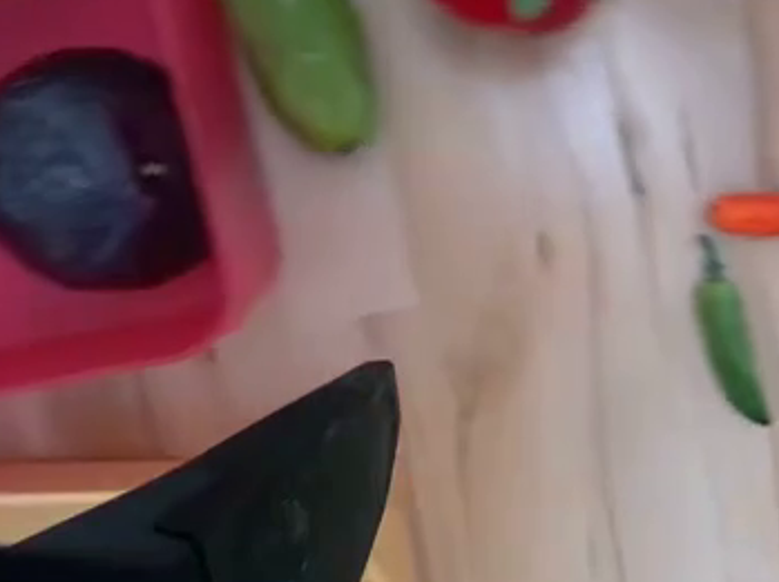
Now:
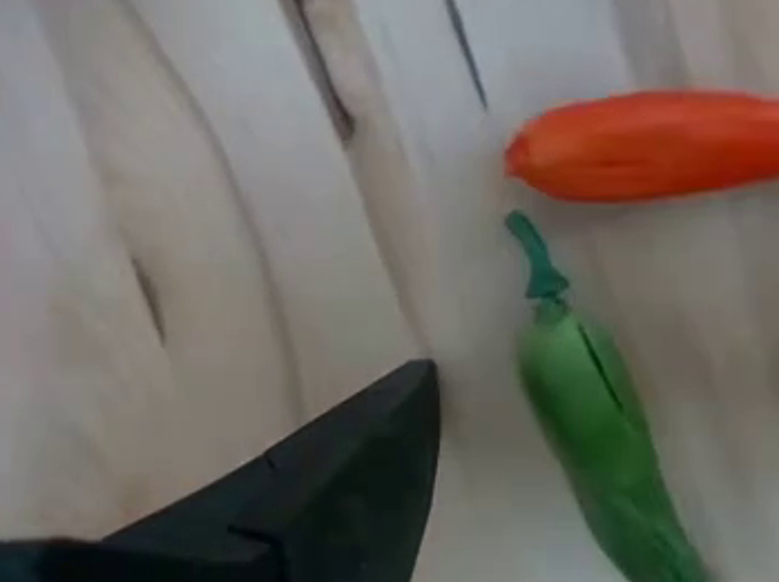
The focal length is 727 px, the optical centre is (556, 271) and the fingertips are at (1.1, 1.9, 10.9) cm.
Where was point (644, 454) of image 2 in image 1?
[746, 341]
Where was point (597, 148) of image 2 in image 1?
[739, 212]
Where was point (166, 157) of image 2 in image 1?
[561, 194]
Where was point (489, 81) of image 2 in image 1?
[698, 180]
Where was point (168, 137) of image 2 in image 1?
[564, 187]
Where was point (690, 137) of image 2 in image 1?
[778, 213]
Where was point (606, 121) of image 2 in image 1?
[745, 202]
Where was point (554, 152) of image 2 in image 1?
[722, 212]
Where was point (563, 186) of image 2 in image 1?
[724, 226]
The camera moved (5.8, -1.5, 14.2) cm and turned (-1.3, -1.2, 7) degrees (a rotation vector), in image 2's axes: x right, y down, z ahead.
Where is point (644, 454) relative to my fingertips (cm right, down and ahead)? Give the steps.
In image 1: (746, 341)
Lens distortion: small
With the camera's turn undone = (746, 341) rotated by (1.3, 1.2, -7) degrees = (768, 300)
Disparity in y = 300 - 454 = -154 px
Pixels from centre = 300 - 271 = 29 px
Depth = (focal length * move down - pixels from centre * move ahead) / disparity = (727 * (-1.5) - 29 * 14.2) / (-154) = (-1090.5 - 411.8) / (-154) = -1502.3 / (-154) = 9.8 cm
Right of the camera = (x - centre x) * depth / focal length = (644 - 556) * 9.8 / 727 = 1.2 cm
Down from the camera = (y - centre y) * depth / focal length = (454 - 271) * 9.8 / 727 = 2.5 cm
From the fingertips = (right, down, depth) - fingertips = (1.2, 2.5, 9.8) - (1.1, 1.9, 10.9) = (0.1, 0.6, -1.1) cm
Is that point where the fingertips would close? yes
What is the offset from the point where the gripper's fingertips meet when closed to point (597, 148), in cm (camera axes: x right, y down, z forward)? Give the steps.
In image 1: (739, 212)
Lens distortion: small
With the camera's turn undone = (739, 212) rotated by (1.3, 1.2, -7) degrees = (746, 172)
Disparity in x = 746 - 597 = 149 px
Pixels from centre = 746 - 556 = 190 px
Depth = (focal length * move right - pixels from centre * move ahead) / disparity = (727 * 5.8 - 190 * 14.2) / 149 = (4216.6 - 2698) / 149 = 1518.6 / 149 = 10.2 cm
Right of the camera = (x - centre x) * depth / focal length = (597 - 556) * 10.2 / 727 = 0.6 cm
Down from the camera = (y - centre y) * depth / focal length = (148 - 271) * 10.2 / 727 = -1.7 cm
From the fingertips = (right, down, depth) - fingertips = (0.6, -1.7, 10.2) - (1.1, 1.9, 10.9) = (-0.5, -3.6, -0.7) cm
Is that point where the fingertips would close? no
